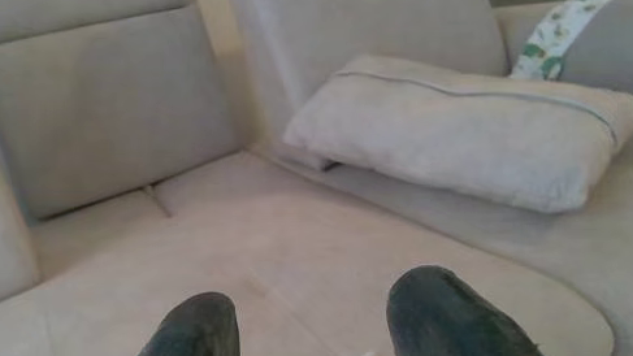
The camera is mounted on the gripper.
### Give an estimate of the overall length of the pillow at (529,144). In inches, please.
20.0 in

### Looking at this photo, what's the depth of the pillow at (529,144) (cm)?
72.8 cm

